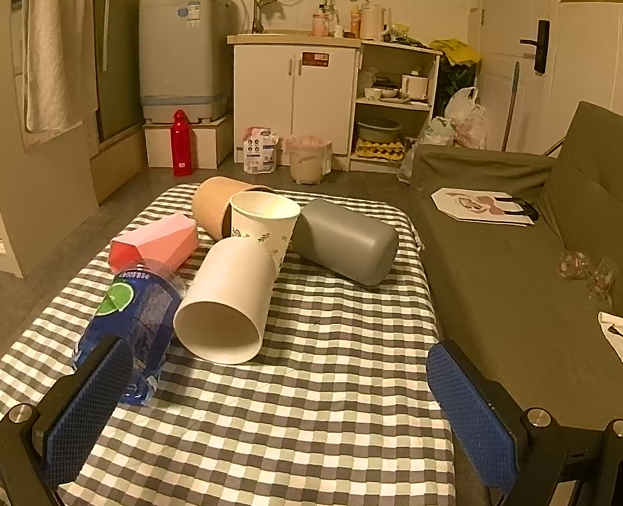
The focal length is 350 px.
**Which has more distance from the camera: the point at (72, 150) or the brown paper cup at (216, 205)?**
point at (72, 150)

**the depth at the checked table at (282, 454), in centimetres? A rough figure will do. Number only.**
22

**Is the sofa at (540, 265) farther from the camera than the pink faceted cup at (156, 242), or is it the other way around?**
sofa

**The grey cup at (348, 248) — depth, in centimetres? A rough figure will do. Number only.**
36

